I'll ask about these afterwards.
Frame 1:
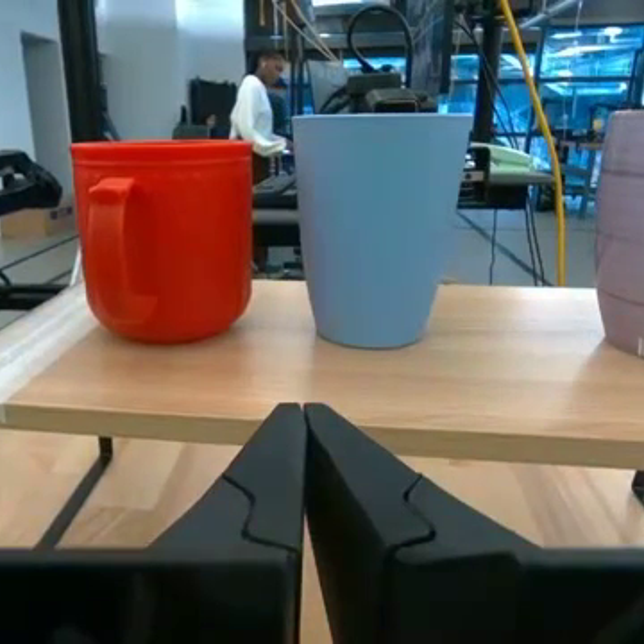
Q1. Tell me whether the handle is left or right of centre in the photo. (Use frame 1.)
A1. Left.

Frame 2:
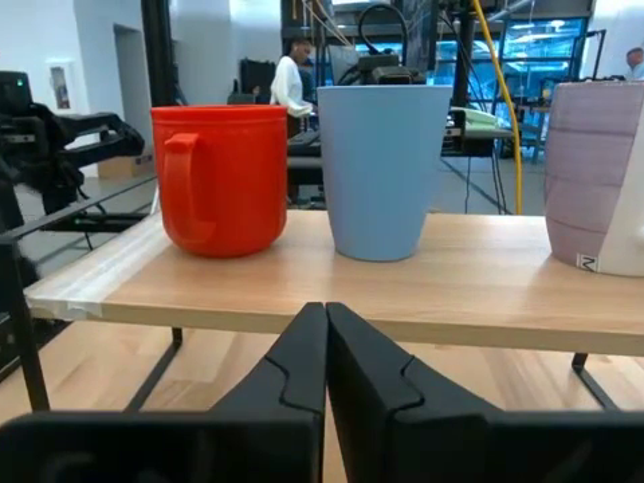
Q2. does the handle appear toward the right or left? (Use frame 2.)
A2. Left.

